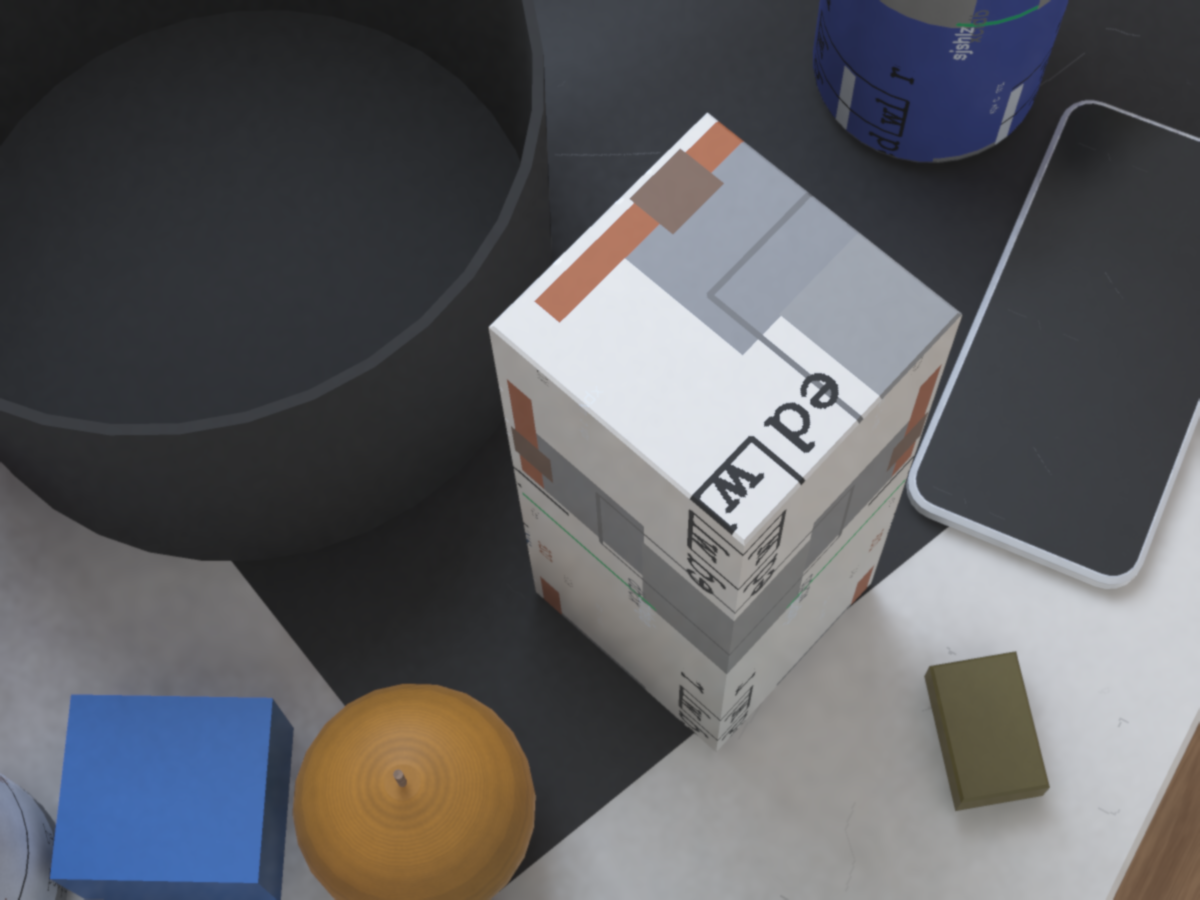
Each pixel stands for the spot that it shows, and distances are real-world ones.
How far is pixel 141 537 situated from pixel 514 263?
0.475 ft

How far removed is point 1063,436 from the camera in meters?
0.634

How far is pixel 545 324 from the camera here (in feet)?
1.455

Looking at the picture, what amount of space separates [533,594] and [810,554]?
0.484 ft

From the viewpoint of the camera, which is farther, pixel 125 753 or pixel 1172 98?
pixel 1172 98

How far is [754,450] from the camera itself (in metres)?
0.432

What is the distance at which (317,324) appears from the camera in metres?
0.657

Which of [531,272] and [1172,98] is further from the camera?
[1172,98]

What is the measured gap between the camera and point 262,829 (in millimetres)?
569

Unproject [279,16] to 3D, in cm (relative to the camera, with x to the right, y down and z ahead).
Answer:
(-10.6, -14.4, 69.6)

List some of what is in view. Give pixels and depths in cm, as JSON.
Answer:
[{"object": "phone", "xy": [1079, 357], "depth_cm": 64.3}]

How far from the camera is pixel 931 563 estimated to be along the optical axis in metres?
0.630

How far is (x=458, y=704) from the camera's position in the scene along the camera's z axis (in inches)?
22.30

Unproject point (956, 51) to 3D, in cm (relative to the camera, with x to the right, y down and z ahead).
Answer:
(10.3, -11.6, 60.8)

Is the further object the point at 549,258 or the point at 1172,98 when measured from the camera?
the point at 1172,98

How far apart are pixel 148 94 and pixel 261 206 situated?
0.188ft

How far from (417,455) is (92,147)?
168 millimetres

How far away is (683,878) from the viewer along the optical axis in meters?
0.599
